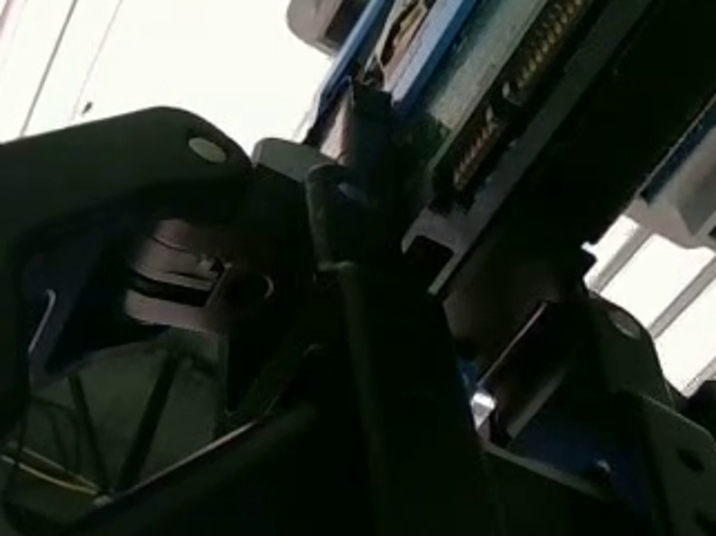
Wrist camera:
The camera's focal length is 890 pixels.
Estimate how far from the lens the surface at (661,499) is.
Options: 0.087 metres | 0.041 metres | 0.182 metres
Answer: 0.087 metres
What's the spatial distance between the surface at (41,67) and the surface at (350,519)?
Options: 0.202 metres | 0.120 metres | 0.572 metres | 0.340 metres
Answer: 0.340 metres
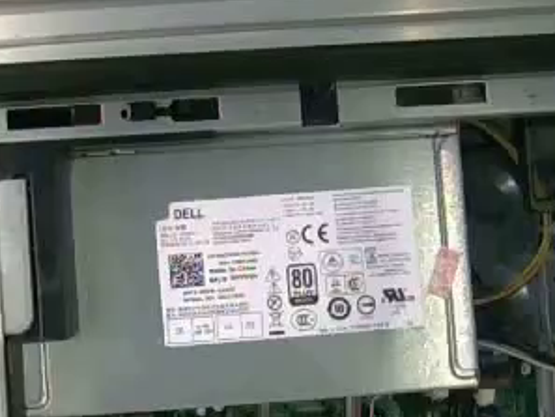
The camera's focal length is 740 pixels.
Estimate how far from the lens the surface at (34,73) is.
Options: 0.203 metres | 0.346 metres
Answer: 0.203 metres
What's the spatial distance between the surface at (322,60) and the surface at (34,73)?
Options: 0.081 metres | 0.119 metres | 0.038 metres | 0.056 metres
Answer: 0.081 metres
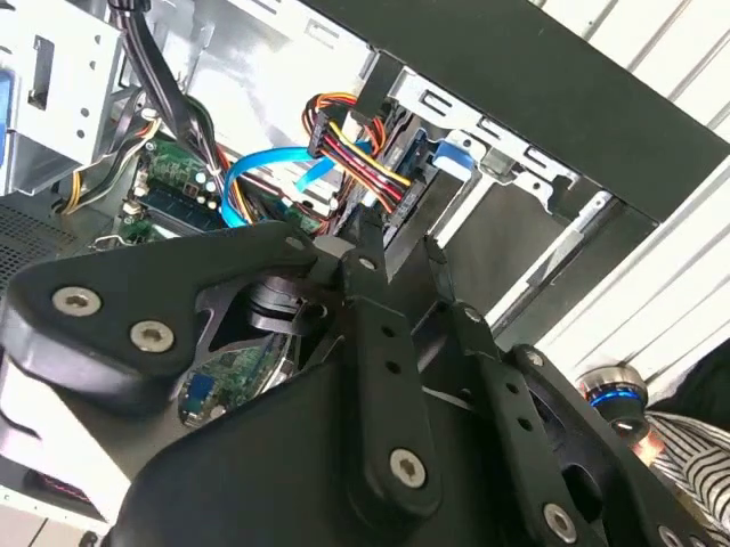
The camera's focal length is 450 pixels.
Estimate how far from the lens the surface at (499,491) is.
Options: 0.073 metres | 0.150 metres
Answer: 0.073 metres
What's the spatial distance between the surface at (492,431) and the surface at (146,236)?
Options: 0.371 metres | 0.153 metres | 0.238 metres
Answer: 0.371 metres
